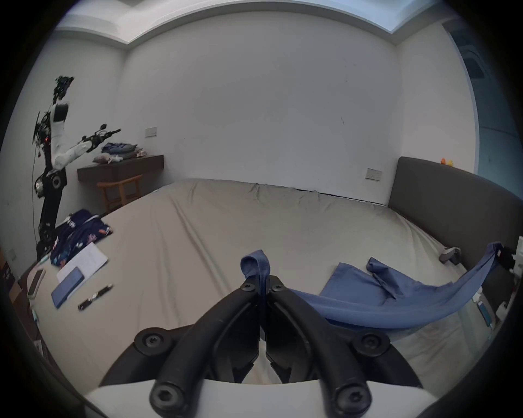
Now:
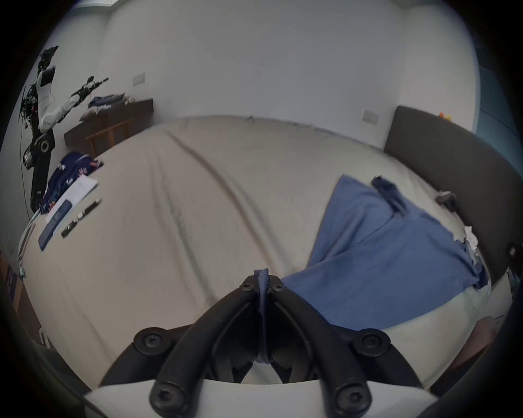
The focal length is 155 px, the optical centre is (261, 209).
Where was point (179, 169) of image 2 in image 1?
[180, 269]
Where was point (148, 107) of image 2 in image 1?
[159, 163]
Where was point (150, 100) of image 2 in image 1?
[161, 156]
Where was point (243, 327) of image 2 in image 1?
on the gripper
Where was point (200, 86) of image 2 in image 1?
[208, 150]
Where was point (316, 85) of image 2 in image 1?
[318, 148]
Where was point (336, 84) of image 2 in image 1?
[337, 145]
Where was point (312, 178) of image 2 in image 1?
[302, 284]
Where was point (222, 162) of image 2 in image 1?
[220, 265]
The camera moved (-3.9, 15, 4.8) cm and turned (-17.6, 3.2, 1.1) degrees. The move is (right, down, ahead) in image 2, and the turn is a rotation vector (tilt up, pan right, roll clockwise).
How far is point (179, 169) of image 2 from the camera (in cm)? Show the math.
In image 1: (180, 269)
Lens distortion: too large to triangulate
Estimated depth: about 34.0 cm
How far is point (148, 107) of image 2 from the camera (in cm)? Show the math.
In image 1: (159, 163)
Lens distortion: too large to triangulate
Estimated depth: about 94.7 cm
